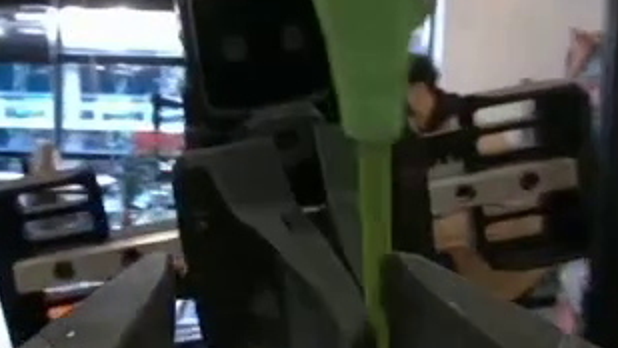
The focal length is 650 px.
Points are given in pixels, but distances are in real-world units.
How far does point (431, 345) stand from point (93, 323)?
0.046 m

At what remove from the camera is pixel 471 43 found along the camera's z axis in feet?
16.097

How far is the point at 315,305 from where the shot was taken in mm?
133

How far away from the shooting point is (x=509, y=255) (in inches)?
8.42

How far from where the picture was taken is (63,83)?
14.963 feet

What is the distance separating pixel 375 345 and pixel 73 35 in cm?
490.9

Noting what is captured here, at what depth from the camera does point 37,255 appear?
0.183 meters

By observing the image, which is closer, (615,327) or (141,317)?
(141,317)

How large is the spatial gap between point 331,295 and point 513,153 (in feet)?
0.344

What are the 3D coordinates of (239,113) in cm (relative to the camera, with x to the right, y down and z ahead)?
(-2.2, -1.9, 20.2)

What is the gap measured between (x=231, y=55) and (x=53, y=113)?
4757 millimetres

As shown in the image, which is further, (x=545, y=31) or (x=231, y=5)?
(x=545, y=31)

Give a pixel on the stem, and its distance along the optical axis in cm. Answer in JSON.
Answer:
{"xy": [379, 305], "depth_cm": 11.8}

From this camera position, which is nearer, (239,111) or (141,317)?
(141,317)

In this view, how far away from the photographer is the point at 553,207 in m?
0.214

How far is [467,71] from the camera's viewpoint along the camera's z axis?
16.104ft

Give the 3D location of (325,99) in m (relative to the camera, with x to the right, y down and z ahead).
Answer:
(0.004, -0.025, 0.219)

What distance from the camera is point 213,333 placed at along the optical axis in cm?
17.5
